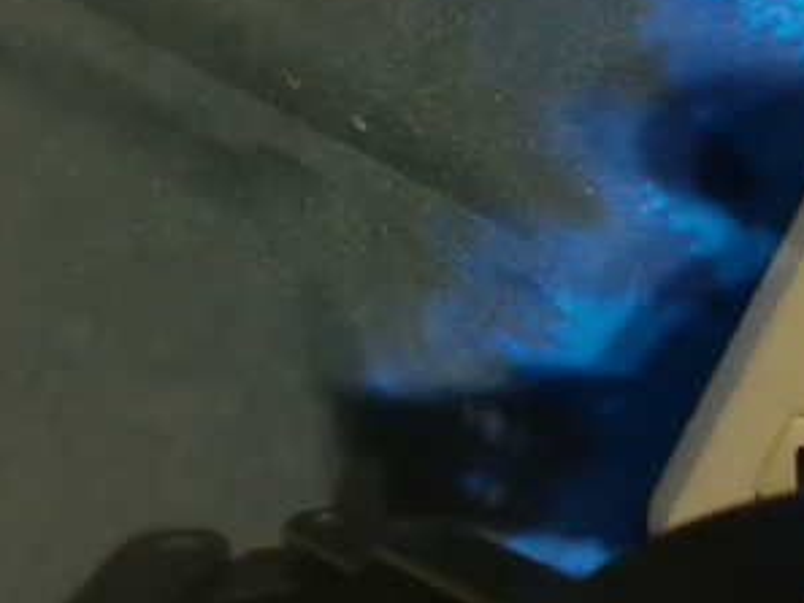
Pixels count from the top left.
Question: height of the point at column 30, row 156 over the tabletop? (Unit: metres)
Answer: Relative to the tabletop, the height of the point at column 30, row 156 is 0.000 m.

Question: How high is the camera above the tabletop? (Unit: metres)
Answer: The camera is 0.256 m above the tabletop.

